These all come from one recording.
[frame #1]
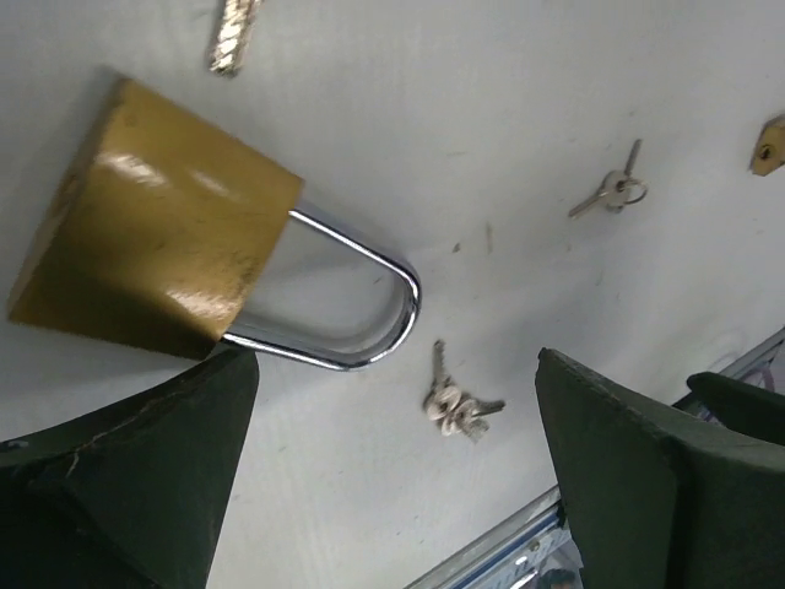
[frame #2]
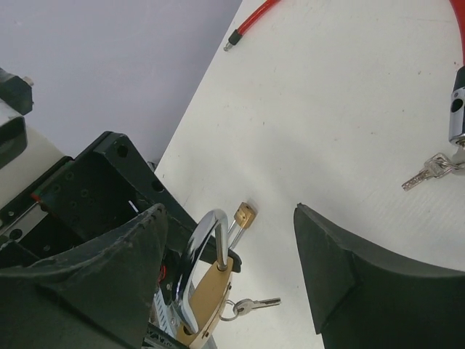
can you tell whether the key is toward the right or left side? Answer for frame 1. Left
